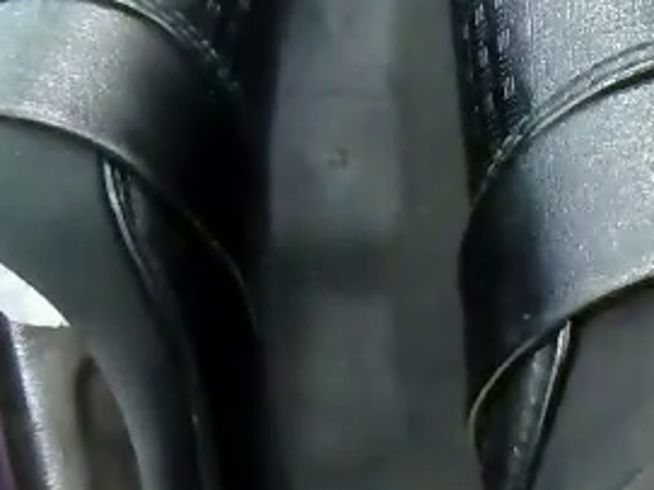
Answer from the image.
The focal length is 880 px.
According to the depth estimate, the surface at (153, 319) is 11.7 cm from the camera.
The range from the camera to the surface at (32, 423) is 18.0 cm.
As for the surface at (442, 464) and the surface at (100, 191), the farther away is the surface at (442, 464).
